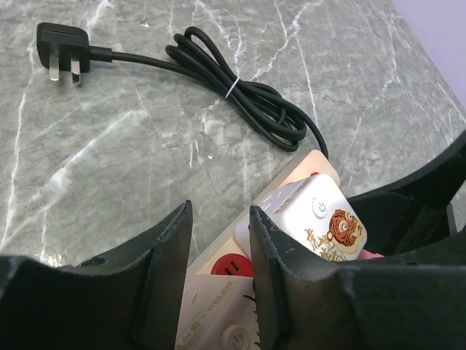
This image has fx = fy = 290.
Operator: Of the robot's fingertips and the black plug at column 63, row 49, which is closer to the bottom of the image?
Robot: The robot's fingertips.
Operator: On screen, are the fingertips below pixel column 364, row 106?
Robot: Yes.
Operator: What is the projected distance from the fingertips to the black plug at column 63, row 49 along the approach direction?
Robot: Around 0.129 m.
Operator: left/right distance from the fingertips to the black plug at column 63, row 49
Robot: Left: 0.125 m.
